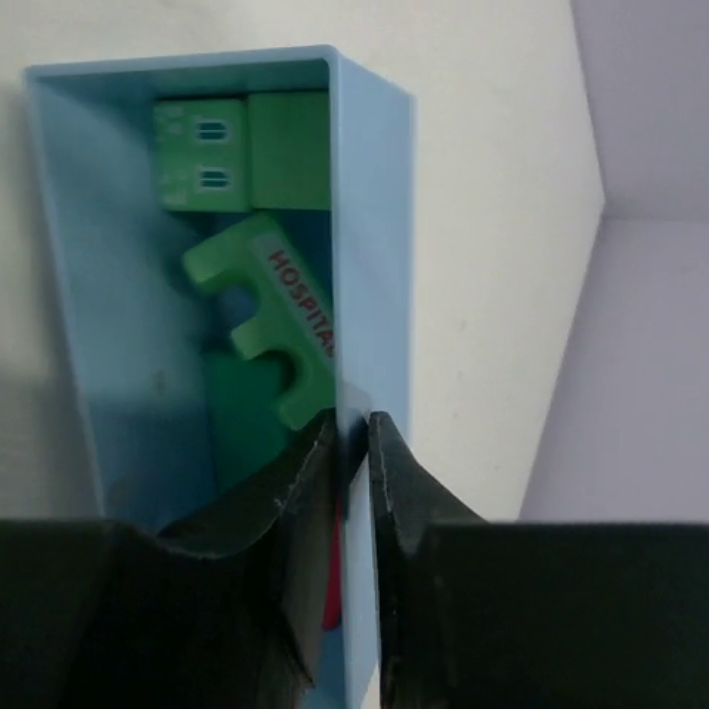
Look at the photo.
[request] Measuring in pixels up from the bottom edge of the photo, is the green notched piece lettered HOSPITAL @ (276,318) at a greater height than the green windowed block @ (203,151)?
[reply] no
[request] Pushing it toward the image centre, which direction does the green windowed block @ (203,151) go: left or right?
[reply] right
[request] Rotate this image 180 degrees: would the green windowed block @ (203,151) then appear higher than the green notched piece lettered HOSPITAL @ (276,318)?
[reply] no
